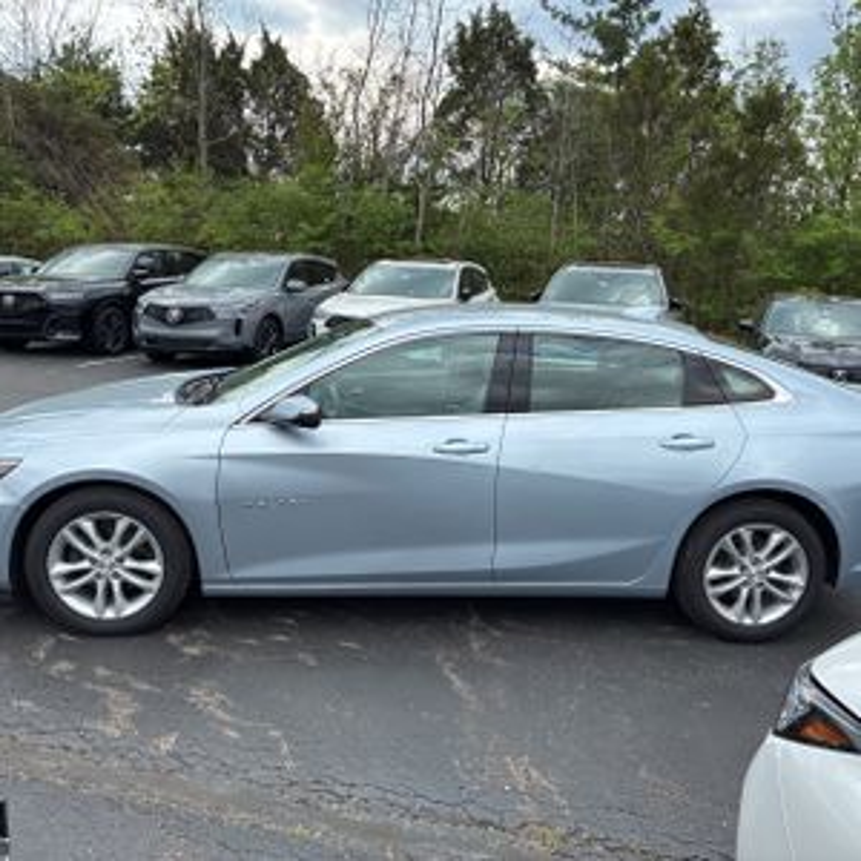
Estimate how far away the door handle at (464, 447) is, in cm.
362.2
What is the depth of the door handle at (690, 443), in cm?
369.0
